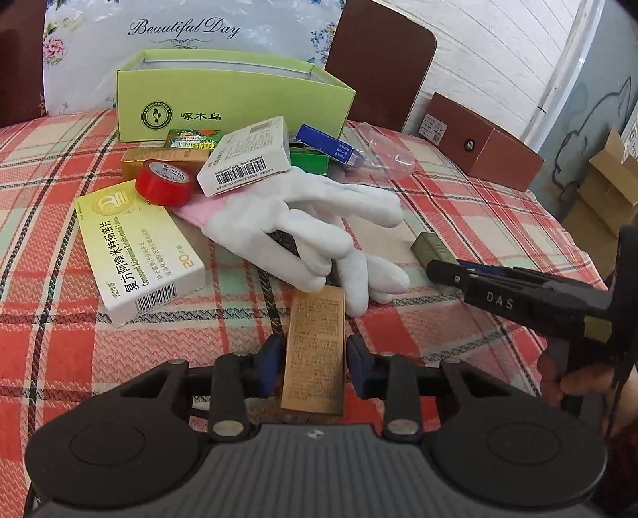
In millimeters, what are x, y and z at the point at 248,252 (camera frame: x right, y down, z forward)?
(-38, -10, 168)

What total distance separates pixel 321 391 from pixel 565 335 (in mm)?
142

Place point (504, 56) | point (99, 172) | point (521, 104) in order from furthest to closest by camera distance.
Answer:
1. point (521, 104)
2. point (504, 56)
3. point (99, 172)

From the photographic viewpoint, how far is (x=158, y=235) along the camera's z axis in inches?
6.83

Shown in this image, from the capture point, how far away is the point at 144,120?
255 mm

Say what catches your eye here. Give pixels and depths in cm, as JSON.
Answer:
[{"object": "blue box", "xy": [331, 146], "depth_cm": 25.7}, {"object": "white glove", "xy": [303, 223], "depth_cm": 14.5}, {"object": "white box", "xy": [247, 157], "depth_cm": 19.1}, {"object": "open lime-green box", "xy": [231, 100], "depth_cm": 27.7}, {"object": "olive-green box", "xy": [433, 249], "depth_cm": 25.4}, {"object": "gold box", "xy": [315, 351], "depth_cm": 13.7}]

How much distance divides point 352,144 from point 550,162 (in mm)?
958

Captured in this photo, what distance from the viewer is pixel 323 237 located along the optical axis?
0.461ft

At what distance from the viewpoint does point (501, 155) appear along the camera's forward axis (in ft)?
1.545

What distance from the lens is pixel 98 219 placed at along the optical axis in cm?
16.6

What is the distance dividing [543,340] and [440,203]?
0.228 metres

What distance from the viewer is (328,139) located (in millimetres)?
257

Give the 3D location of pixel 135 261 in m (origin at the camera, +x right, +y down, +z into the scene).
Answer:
(-0.107, -0.005, 0.155)

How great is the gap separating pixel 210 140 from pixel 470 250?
1.038 ft

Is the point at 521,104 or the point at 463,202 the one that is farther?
the point at 521,104

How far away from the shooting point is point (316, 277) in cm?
16.2

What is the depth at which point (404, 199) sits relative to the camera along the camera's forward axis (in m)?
0.349

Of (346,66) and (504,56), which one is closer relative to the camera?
(346,66)
